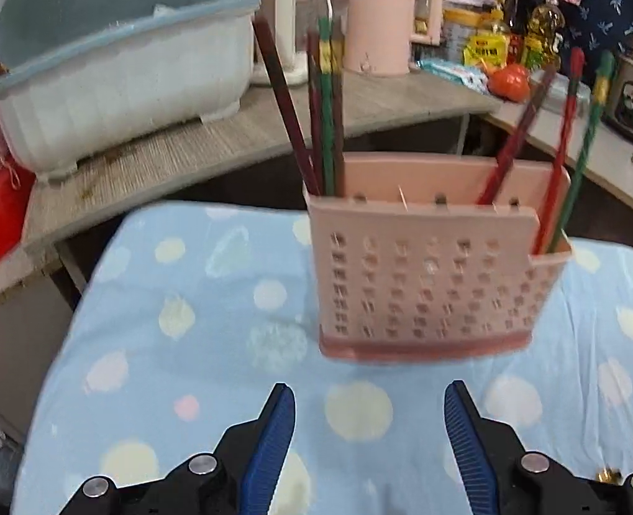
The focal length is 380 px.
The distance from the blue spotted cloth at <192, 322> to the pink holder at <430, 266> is 21.2cm.
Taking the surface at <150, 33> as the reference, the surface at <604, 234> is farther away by 20.5cm.
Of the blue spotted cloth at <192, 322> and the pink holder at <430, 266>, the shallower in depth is the pink holder.
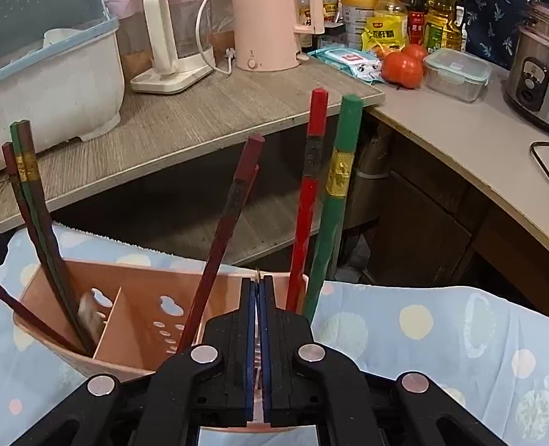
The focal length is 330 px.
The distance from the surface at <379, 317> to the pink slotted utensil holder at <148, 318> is 20.1cm.
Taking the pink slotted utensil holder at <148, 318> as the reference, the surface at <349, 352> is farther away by 4.4cm.
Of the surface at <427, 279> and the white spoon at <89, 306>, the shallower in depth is the white spoon at <89, 306>.
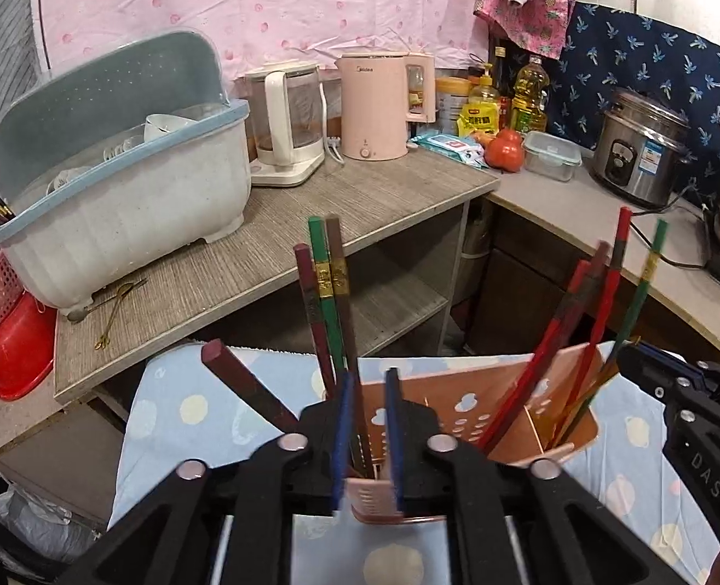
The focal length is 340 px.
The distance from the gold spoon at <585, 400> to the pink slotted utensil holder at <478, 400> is 8.3cm.
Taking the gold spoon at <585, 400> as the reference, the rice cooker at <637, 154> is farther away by 32.5cm.
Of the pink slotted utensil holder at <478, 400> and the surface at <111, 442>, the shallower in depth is the pink slotted utensil holder at <478, 400>.
